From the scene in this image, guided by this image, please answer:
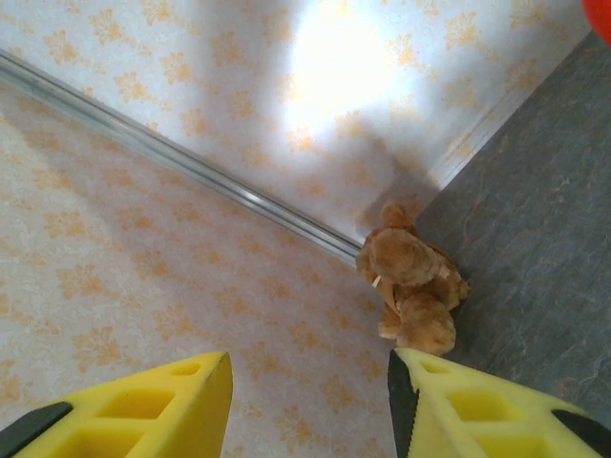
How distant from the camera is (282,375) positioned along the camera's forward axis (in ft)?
1.656

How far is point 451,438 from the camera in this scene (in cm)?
5.5

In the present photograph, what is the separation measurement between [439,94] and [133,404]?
0.668m

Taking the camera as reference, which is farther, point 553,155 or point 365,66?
point 365,66

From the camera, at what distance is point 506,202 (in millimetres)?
539

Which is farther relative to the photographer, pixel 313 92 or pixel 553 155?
pixel 313 92

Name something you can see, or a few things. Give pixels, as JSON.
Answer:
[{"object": "teddy bear", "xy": [411, 286]}]

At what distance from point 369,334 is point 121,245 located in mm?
428

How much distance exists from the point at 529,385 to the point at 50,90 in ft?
2.714

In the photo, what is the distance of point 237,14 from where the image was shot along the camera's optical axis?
587 millimetres

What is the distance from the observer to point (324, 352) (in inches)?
22.60

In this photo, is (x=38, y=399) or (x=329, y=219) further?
(x=329, y=219)

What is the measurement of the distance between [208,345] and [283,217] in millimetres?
336

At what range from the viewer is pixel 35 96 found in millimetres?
646

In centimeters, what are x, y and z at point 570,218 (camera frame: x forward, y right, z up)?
(42.9, 31.1, 1.3)

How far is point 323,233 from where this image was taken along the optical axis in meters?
0.768

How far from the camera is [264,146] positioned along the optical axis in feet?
2.313

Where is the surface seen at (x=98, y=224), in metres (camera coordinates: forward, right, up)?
(0.525, -0.284, 0.007)
